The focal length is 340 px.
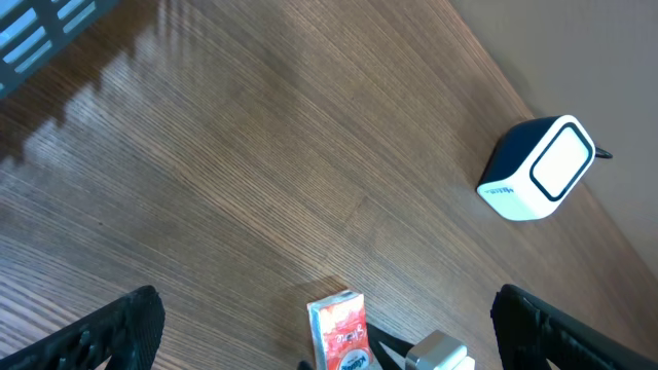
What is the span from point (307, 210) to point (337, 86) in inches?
5.26

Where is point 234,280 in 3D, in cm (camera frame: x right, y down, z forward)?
(-8.5, 8.4, 29.7)

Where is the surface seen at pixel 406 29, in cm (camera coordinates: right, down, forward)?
(9.1, -18.8, 39.8)

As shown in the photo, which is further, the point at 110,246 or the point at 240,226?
the point at 240,226

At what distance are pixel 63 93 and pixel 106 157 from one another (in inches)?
2.16

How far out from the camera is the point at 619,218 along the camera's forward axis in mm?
598

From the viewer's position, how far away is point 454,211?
0.42m

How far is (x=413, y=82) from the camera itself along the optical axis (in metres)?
0.40

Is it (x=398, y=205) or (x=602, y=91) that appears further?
(x=602, y=91)

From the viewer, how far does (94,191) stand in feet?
0.83

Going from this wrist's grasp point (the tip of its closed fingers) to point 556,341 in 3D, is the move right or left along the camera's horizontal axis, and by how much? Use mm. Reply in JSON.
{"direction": "right", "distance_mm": 49}

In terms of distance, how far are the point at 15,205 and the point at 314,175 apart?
230mm

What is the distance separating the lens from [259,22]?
1.037 ft

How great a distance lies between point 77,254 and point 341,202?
22.7 cm

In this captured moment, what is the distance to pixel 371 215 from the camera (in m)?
0.36

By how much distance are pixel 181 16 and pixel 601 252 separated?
722 millimetres

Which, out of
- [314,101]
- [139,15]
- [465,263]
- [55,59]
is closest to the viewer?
[55,59]

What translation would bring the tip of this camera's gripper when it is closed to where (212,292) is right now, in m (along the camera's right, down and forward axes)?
(-0.101, 0.058, 0.192)

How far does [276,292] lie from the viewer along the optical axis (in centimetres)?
31.3

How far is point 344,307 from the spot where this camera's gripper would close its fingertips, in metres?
0.23

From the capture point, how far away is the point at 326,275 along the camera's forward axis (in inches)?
13.29

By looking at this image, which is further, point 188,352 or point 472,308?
point 472,308

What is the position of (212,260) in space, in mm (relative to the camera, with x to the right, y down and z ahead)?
(-102, 65, 289)

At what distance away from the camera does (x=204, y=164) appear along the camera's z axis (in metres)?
0.29

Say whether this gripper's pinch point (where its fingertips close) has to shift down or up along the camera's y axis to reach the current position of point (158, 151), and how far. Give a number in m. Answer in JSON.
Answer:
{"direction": "up", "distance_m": 0.062}

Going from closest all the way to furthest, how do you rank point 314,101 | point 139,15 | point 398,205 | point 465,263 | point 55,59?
point 55,59
point 139,15
point 314,101
point 398,205
point 465,263

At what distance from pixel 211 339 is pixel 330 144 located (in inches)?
8.35
